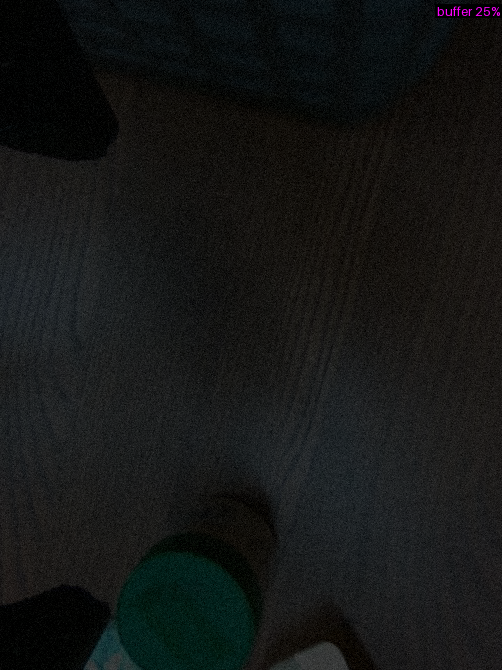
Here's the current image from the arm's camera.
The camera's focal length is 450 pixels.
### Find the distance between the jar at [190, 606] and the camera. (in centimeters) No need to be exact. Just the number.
19

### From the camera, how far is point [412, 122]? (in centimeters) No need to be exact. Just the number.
27

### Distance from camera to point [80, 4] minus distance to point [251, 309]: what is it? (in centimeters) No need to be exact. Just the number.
-7

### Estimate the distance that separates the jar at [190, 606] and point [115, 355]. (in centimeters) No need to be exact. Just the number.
16

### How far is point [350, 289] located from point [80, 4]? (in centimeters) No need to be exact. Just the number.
19

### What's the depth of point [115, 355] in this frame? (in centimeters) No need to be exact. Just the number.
29

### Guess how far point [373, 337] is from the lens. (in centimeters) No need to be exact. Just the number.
27

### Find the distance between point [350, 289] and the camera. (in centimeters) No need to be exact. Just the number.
27

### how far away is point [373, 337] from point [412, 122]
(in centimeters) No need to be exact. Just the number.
13

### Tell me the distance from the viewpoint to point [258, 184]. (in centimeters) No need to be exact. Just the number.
28

